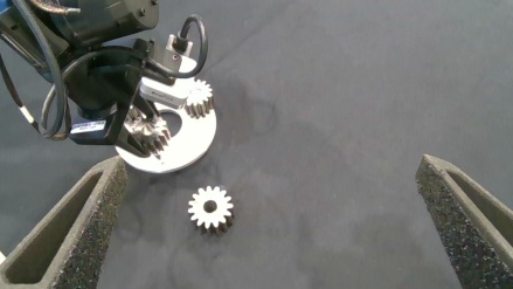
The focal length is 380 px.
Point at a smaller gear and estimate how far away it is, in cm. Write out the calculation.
Location: (212, 207)
Endpoints: (210, 187), (210, 233)
Apparent size = 233 - 187 = 46 px
Physical size ≈ 5.3 cm
Distance = focal length × physical size / apparent size = 380 × 5.3 / 46 = 43.8 cm
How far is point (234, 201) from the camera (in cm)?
45.6
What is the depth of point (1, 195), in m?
0.481
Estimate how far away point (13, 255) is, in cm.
8.2
